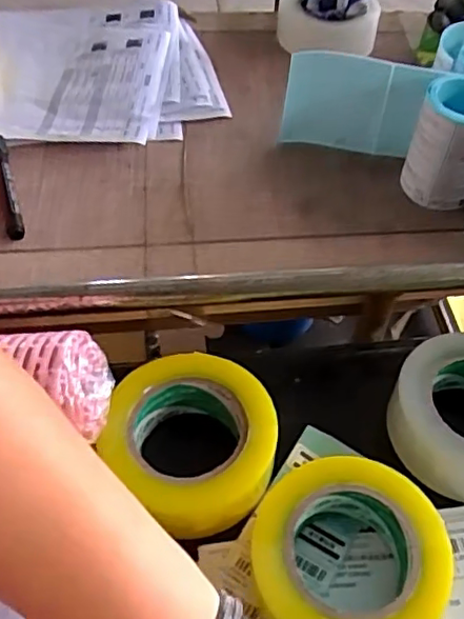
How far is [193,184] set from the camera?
0.61 m

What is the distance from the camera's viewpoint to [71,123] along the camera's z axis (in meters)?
0.67

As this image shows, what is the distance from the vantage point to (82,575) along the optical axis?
0.891 ft

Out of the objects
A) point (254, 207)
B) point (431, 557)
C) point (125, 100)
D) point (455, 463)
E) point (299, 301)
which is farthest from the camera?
point (125, 100)

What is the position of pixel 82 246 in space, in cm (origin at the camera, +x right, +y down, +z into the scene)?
(-13.2, -5.6, 56.0)

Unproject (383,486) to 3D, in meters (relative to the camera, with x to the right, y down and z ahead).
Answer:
(0.101, 0.117, 0.406)

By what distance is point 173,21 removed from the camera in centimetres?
76.6

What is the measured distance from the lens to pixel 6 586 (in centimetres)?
27.3

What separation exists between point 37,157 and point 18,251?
12.7cm

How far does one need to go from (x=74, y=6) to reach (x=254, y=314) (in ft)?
1.83

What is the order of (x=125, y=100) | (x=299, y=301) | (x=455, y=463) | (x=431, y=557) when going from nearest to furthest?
(x=431, y=557) < (x=455, y=463) < (x=299, y=301) < (x=125, y=100)

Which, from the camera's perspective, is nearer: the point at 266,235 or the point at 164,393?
the point at 164,393

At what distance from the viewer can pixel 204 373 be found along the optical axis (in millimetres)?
470

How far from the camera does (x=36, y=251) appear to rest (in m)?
0.56

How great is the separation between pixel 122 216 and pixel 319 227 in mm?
184

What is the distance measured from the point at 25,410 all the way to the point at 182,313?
0.26 metres

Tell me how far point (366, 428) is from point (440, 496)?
0.463 ft

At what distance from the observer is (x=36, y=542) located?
26.6cm

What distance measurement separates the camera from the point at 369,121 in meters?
0.63

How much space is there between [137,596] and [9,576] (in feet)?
0.18

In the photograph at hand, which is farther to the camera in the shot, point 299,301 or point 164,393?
point 299,301

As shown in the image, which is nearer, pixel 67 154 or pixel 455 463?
pixel 455 463

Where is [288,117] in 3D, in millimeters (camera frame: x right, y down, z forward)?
(61, -203, 651)
